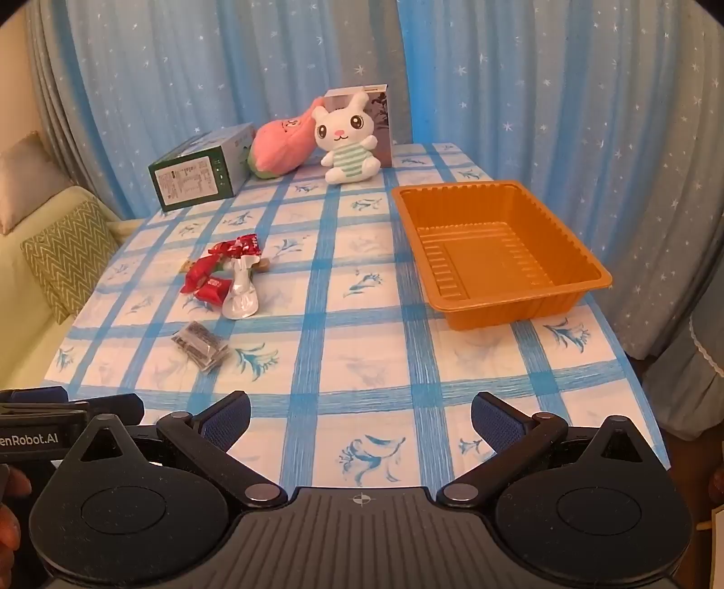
Roughly how far is the green box at (199,175) from the silver pouch at (241,292) in the actual scene?
~0.430 meters.
Roughly how far is the pink plush at (281,150) from the white rabbit plush at (349,145) in the actual scene?
~0.177 meters.
Roughly how far is the empty orange tray at (534,308) from the point at (308,332) in the actual scene?
~0.261 meters.
Roughly how far is the point at (144,240) from the point at (204,274) in the actual scene?
~0.318 meters.
Roughly how far is the point at (535,75) from the point at (171,497) in the actual scene?
~1.003 meters.
Roughly how far is the point at (154,69) from the point at (582,124) in the actual scene?
~1.423 meters.
What's the depth to the pink plush at (281,150)?
~0.698 meters.
Which sits further from the lens, the point at (144,240) or the point at (308,332)?
The point at (144,240).
